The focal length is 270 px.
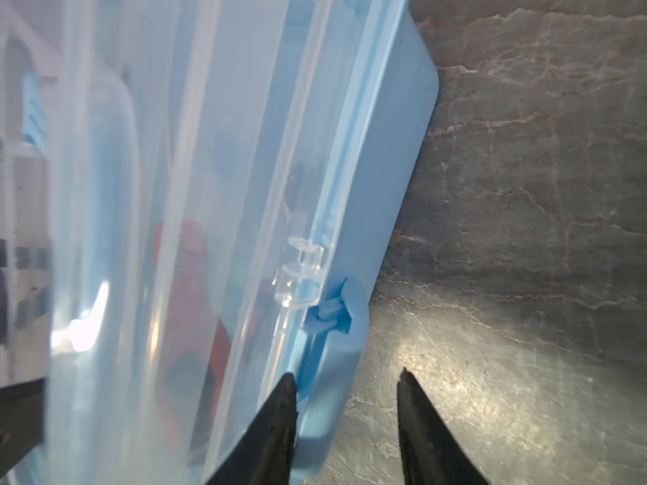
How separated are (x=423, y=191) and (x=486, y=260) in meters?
0.043

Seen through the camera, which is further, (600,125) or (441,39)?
(441,39)

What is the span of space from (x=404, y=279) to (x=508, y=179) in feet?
0.217

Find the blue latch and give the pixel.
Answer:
(335, 360)

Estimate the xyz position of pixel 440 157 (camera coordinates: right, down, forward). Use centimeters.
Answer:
(5.8, -3.9, 13.0)

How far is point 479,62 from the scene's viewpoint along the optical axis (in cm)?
11.7

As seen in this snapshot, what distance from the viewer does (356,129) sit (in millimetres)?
79

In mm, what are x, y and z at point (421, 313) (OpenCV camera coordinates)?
(52, 35, 141)

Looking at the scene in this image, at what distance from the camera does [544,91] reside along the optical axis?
10.4cm

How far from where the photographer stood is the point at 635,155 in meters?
0.089

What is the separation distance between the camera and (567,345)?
105 millimetres

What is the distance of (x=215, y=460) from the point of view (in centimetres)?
11.4

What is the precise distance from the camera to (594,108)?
0.095 m

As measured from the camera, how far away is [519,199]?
0.366ft

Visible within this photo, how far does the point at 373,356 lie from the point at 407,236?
0.070 meters

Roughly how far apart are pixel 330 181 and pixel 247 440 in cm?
6.8

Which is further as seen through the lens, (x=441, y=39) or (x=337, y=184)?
(x=441, y=39)

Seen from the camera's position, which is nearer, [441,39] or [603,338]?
[603,338]
